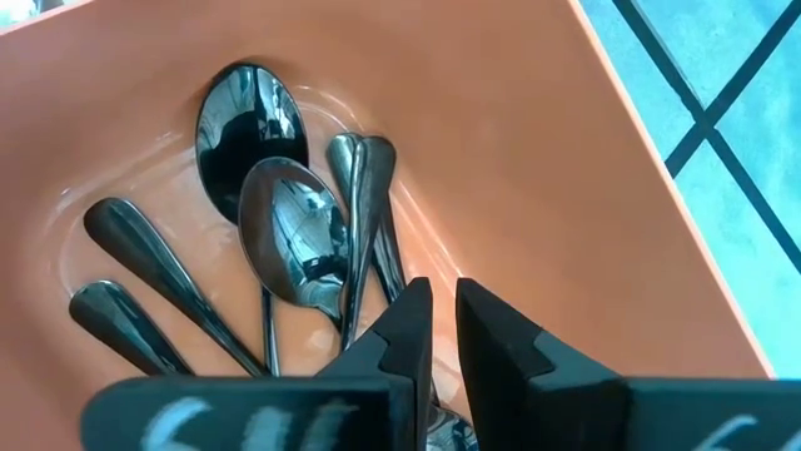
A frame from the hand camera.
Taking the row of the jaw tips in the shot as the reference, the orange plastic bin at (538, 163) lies above it.
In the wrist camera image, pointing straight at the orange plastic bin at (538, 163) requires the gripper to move up.
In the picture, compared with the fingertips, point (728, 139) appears higher.
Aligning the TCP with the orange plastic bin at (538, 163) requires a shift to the right.
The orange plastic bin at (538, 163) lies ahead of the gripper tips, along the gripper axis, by 0.036 m.
